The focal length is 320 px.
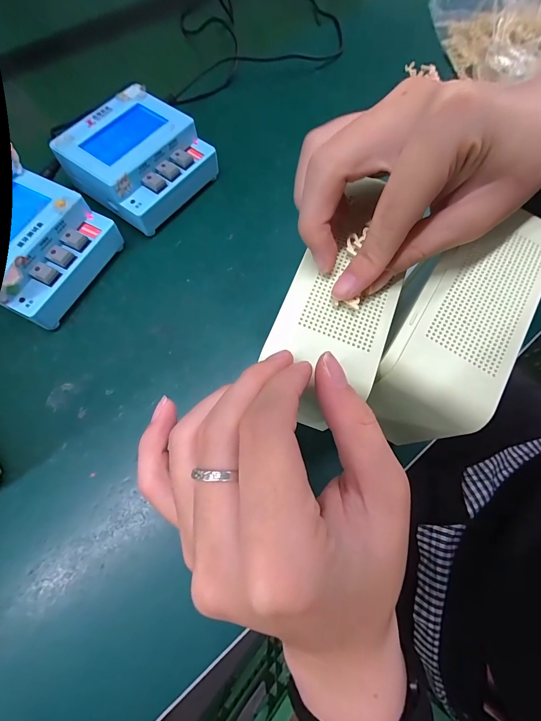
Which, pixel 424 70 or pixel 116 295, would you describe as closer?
pixel 116 295

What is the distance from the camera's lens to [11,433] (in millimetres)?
230

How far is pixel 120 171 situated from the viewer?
0.261 meters

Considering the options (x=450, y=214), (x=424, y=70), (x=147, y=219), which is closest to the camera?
(x=450, y=214)

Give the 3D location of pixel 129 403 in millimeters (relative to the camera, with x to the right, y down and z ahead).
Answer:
(-108, 33, 245)

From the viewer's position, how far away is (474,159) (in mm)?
120

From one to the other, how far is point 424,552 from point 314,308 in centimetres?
29.9

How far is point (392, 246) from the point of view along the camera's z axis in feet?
0.452

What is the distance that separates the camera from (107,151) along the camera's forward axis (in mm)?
272

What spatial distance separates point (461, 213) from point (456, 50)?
43.1 centimetres

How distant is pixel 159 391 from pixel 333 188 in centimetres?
18.8

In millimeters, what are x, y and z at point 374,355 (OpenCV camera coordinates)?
(50, -3, 153)

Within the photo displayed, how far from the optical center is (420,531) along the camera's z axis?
324mm

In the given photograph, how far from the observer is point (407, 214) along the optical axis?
5.10 inches

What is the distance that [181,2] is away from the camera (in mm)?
464

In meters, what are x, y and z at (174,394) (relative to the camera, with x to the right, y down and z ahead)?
(-0.074, 0.026, 0.246)

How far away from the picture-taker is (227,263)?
290 mm

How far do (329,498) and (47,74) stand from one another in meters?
0.613

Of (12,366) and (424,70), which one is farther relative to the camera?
(424,70)

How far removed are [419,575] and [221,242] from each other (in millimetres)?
376

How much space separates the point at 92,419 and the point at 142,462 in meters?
0.140

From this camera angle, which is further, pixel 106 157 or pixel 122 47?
pixel 122 47

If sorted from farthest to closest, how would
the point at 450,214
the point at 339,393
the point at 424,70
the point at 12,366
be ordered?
the point at 424,70 > the point at 12,366 > the point at 450,214 > the point at 339,393
